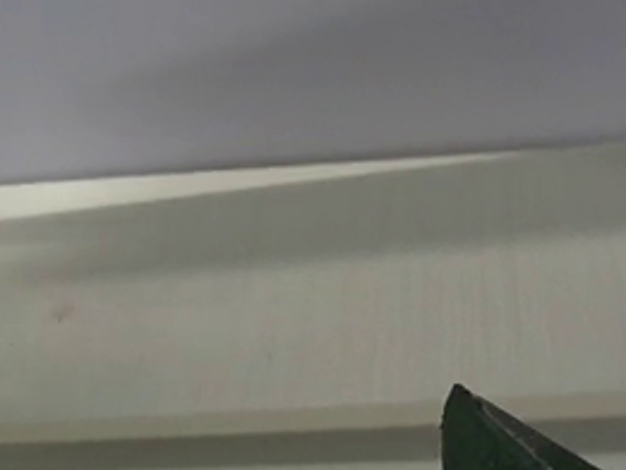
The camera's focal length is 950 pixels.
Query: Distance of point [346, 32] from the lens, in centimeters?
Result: Roughly 68.2 centimeters
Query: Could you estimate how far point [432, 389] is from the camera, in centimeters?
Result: Roughly 45.4 centimeters
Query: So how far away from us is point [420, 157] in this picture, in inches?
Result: Roughly 28.9 inches
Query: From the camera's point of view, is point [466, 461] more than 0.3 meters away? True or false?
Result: False
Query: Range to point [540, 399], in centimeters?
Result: Roughly 43.9 centimeters
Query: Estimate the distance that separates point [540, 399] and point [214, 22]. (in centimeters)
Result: Roughly 38.8 centimeters
